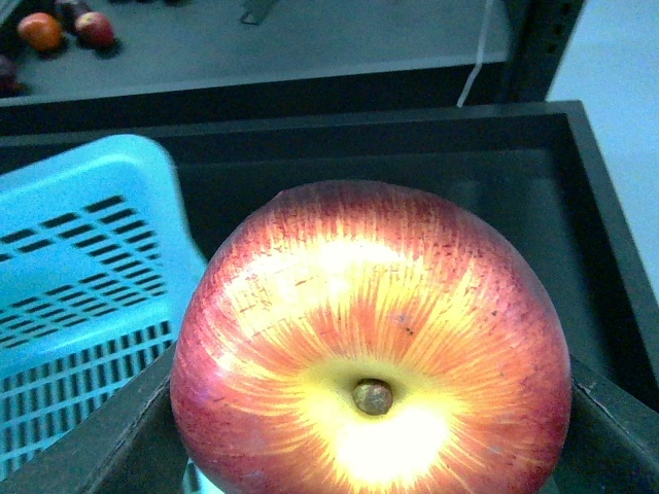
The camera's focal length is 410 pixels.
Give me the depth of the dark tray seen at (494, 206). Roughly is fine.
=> 59 centimetres
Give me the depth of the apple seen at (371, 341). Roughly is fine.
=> 6 centimetres
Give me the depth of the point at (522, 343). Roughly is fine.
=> 6 centimetres
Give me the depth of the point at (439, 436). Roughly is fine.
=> 6 centimetres
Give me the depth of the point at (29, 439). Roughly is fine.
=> 37 centimetres
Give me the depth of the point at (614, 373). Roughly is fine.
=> 45 centimetres
